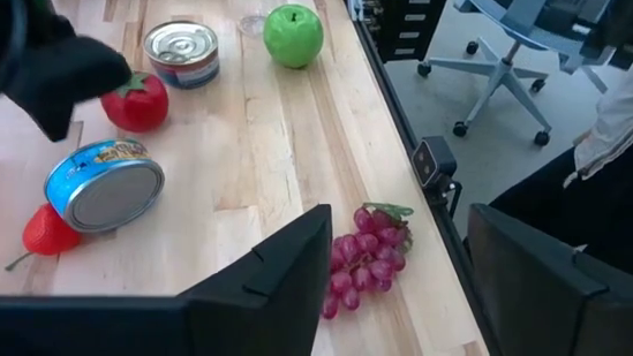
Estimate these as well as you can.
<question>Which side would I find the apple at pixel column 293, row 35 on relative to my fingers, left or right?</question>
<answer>left</answer>
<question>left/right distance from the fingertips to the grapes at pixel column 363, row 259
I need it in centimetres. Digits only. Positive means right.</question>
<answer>-1.5</answer>
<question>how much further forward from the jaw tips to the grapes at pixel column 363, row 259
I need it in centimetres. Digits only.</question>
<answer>19.0</answer>
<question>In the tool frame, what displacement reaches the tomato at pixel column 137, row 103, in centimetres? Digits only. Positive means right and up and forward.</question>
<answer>(-25.1, -2.8, 28.1)</answer>
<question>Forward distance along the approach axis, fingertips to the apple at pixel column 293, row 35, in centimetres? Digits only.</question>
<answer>40.5</answer>
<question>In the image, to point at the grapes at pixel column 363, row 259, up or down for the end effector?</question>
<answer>down</answer>
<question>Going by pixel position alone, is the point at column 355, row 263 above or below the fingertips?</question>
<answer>below</answer>
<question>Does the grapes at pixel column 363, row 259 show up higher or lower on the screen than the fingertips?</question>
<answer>lower</answer>
